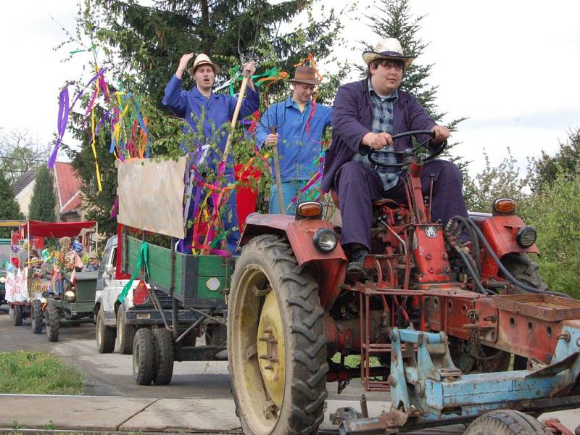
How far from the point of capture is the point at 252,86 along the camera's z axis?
7.64 meters

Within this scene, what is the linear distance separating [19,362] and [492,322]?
24.5 feet

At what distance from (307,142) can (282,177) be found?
421 mm

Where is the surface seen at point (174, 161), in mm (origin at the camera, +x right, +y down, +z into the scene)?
(-1023, -497, 7031)

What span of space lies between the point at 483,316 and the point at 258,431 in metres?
1.71

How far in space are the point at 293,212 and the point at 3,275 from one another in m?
18.8

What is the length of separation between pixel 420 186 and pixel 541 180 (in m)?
19.5

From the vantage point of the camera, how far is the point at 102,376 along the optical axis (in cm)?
1007

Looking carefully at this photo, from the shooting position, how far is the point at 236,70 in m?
8.39

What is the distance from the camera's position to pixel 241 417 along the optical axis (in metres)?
5.06

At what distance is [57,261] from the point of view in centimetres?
1767

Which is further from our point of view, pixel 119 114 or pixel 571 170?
pixel 571 170

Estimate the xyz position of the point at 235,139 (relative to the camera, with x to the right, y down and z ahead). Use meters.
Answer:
(-0.50, -0.72, 7.30)

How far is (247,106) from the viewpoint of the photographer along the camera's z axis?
7.76 metres

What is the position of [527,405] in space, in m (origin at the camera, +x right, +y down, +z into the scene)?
(1.07, 0.85, 3.58)

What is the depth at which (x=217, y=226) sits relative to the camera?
7203 millimetres

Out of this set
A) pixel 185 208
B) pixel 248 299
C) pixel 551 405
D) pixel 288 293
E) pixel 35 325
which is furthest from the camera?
pixel 35 325

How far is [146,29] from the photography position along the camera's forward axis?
57.3 ft

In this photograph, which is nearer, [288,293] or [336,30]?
[288,293]

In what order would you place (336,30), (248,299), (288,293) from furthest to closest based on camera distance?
1. (336,30)
2. (248,299)
3. (288,293)

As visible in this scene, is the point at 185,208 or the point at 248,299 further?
the point at 185,208

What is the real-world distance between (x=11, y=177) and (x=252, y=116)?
6172 cm

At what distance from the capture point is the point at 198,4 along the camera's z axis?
1859 cm
